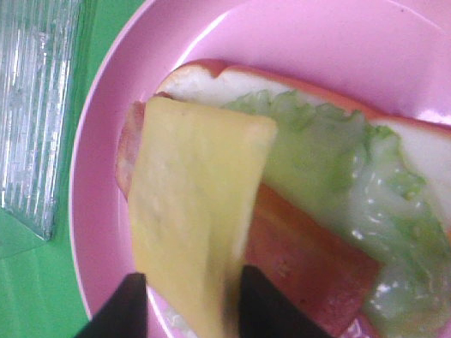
(1) Looking at the image, how far left or right of the fingertips is the pink plate seen at [386, 53]?
Solution: Right: 2.6 inches
(2) How far back from the lens is the pink plate seen at [386, 53]?
Solution: 5.5 inches
(3) Aligning with the cheese seen at [203, 154]. Lateral correction? Vertical correction?
Solution: Right: 0.2 inches / up: 1.4 inches
(4) In the wrist-mounted camera's picture, how far above or below the tool's aim does the pink plate seen at [386, 53] appear?
Solution: Up: 2.5 inches
